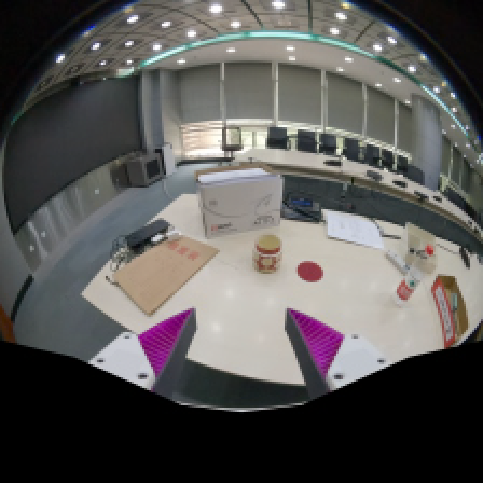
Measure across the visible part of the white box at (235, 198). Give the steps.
Actual size: about 31.9 cm
Edges: (199, 205), (282, 191)
Size in the image = sqrt((282 - 199)^2 + (205 - 191)^2) = 84 px
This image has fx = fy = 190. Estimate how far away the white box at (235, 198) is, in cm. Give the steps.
Depth = focal length * actual size / size in the image = 190 * 31.9 / 84 = 72.2 cm
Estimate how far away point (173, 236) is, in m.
0.724
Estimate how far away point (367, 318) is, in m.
0.420
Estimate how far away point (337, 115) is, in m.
3.857
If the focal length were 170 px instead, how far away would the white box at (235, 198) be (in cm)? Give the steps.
Depth = focal length * actual size / size in the image = 170 * 31.9 / 84 = 64.6 cm
